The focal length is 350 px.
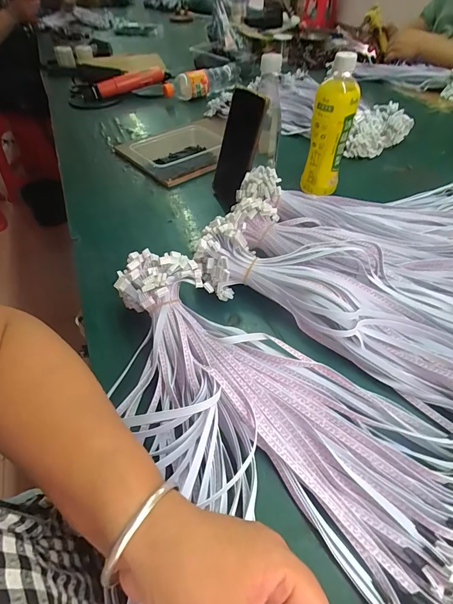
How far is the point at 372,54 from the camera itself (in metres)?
1.115

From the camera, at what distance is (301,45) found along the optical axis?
1.168m

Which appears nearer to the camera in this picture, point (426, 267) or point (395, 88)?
point (426, 267)

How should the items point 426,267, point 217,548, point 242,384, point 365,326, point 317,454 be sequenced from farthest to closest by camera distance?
1. point 426,267
2. point 365,326
3. point 242,384
4. point 317,454
5. point 217,548

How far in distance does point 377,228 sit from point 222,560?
1.472 ft

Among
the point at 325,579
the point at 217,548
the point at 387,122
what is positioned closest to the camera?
the point at 217,548

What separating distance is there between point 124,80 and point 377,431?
44.42 inches

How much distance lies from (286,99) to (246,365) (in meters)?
0.759

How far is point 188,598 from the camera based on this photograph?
15.9 centimetres

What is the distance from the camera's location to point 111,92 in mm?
1034

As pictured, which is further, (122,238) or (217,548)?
(122,238)

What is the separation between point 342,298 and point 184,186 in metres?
0.407

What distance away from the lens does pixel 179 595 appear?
0.160 meters

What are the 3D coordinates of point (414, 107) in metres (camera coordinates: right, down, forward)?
(0.499, -0.519, 0.922)

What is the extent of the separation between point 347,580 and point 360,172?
2.240ft

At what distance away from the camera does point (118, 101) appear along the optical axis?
0.985 metres

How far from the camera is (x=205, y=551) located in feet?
0.561

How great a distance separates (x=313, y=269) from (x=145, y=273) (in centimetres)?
19.4

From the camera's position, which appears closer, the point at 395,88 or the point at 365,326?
the point at 365,326

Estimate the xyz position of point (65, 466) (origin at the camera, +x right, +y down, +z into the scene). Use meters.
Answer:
(-0.094, 0.096, 0.202)

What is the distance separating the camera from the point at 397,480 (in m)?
0.281

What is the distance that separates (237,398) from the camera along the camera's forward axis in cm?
31.6

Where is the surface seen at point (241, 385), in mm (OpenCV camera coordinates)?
(15, 81, 335)
